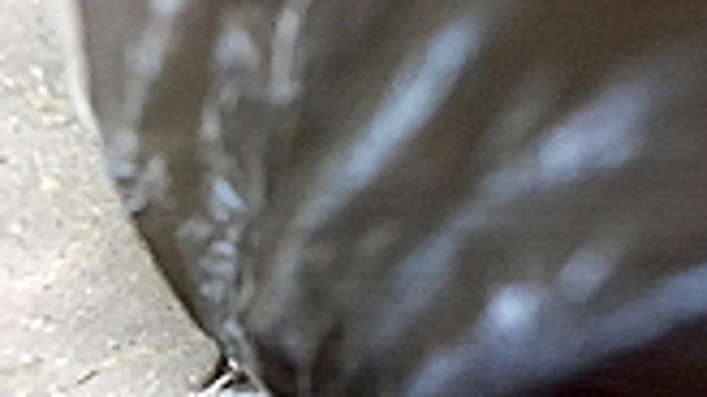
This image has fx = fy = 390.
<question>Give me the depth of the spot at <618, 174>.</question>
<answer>I'd estimate 9.4 centimetres.</answer>
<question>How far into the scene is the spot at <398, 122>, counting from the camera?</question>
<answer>I'd say 10.0 centimetres.</answer>
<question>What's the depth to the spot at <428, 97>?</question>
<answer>9.8 centimetres from the camera.</answer>
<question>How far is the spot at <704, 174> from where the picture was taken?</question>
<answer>The camera is 7.4 centimetres from the spot at <704, 174>.</answer>
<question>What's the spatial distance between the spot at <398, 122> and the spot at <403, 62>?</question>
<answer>Roughly 1.6 centimetres.</answer>
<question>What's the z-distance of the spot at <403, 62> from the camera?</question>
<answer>I'd estimate 10.1 centimetres.</answer>
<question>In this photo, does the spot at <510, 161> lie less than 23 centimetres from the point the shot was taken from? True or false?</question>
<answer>True.</answer>
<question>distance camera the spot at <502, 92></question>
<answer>It's 9.5 centimetres away.</answer>
